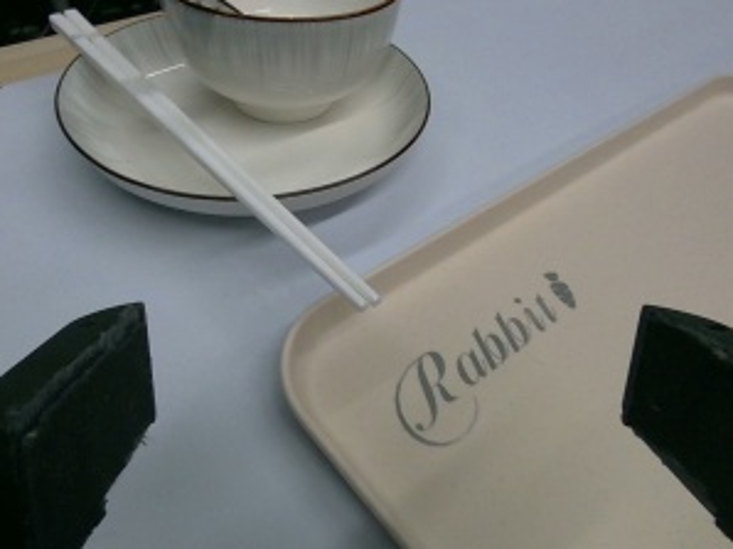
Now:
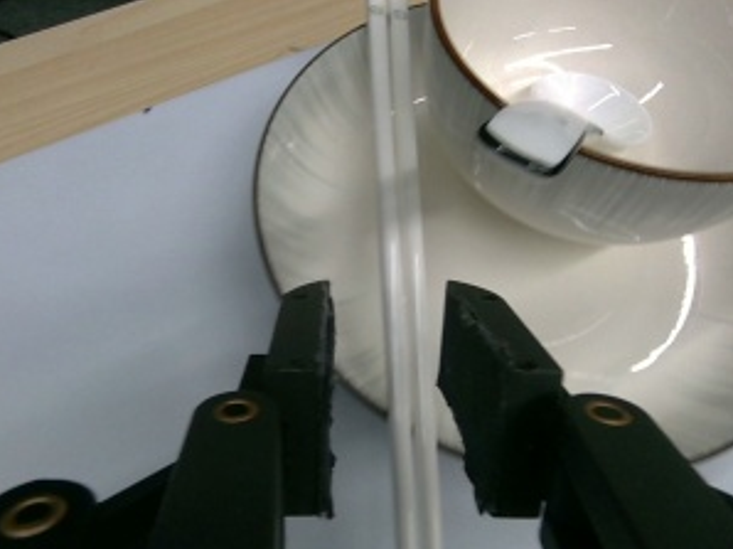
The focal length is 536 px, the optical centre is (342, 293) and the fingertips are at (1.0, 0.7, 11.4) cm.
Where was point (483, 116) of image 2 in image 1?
[206, 20]
